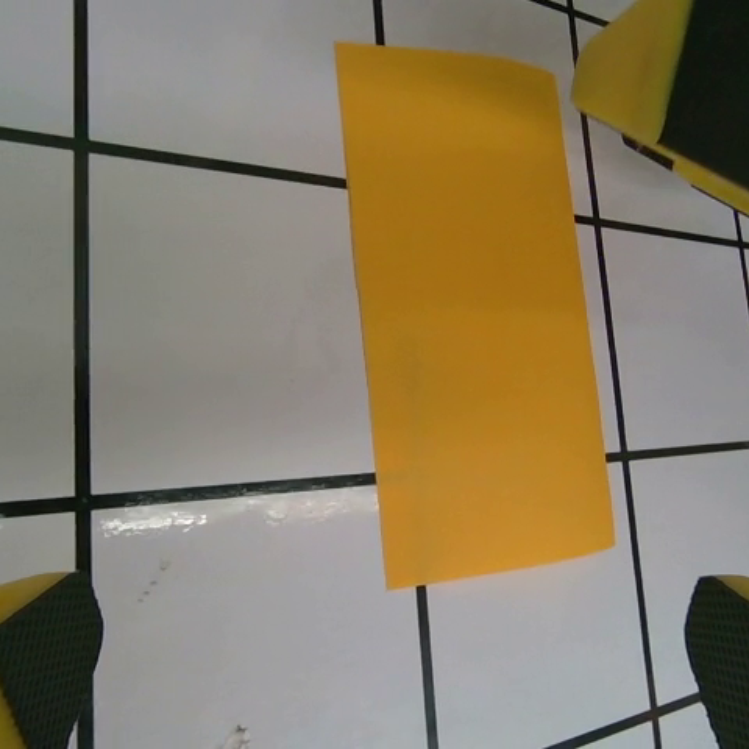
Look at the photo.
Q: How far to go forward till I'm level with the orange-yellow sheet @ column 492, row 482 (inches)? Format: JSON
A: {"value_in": 4.4}
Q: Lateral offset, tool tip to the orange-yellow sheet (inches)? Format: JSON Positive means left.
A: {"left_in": -1.4}
